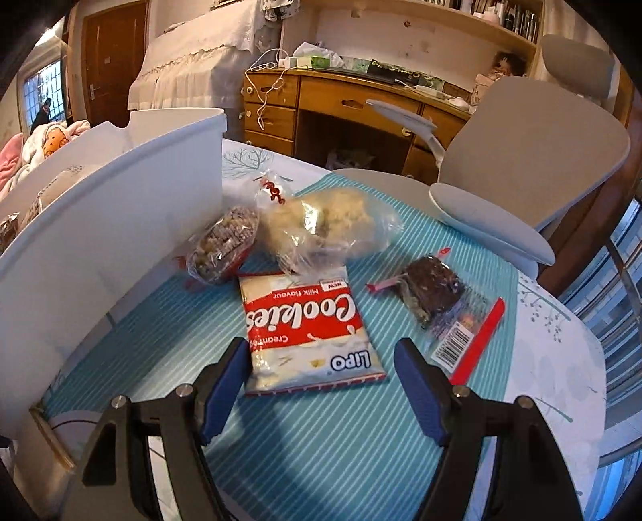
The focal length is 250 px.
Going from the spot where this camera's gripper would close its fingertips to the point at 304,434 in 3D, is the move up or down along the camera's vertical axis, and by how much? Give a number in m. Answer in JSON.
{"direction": "down", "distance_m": 0.039}

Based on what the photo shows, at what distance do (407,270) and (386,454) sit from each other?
110mm

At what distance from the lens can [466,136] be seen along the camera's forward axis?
51.0 centimetres

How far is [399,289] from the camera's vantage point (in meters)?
0.15

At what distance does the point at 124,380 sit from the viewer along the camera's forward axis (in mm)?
97

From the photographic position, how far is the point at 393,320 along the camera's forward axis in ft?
0.48

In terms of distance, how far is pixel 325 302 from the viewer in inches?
5.16

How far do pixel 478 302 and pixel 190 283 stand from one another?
206mm

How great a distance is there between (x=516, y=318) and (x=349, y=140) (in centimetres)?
136.6

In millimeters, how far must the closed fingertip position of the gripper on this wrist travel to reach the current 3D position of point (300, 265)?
46

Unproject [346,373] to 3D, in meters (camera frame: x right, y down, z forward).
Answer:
(0.012, 0.047, 0.111)

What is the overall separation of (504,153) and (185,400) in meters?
0.65

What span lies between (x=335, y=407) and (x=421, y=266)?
0.10 m

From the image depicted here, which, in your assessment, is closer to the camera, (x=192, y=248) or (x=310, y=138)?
(x=192, y=248)

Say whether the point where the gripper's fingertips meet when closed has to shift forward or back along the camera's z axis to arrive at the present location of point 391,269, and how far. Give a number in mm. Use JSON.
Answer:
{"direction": "forward", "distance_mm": 45}

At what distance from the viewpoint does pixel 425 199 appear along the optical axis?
62.7 centimetres

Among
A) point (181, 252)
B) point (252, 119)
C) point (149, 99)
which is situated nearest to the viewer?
point (181, 252)

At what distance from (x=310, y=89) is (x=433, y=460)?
41.93 inches

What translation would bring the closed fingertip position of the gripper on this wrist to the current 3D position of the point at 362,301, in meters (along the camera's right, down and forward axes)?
(0.024, -0.020, 0.024)

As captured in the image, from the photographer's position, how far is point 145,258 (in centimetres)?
13.4

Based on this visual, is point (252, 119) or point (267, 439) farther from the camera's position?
point (252, 119)

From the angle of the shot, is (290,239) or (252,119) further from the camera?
(252,119)

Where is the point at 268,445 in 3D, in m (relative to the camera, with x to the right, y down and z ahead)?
(-0.025, 0.080, 0.094)

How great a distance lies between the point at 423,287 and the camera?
14.5 centimetres

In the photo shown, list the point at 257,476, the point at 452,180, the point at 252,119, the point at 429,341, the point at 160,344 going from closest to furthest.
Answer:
the point at 257,476 < the point at 160,344 < the point at 429,341 < the point at 452,180 < the point at 252,119

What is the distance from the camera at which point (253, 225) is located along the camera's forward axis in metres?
0.14

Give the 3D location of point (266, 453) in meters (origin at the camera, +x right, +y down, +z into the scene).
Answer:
(-0.026, 0.083, 0.091)
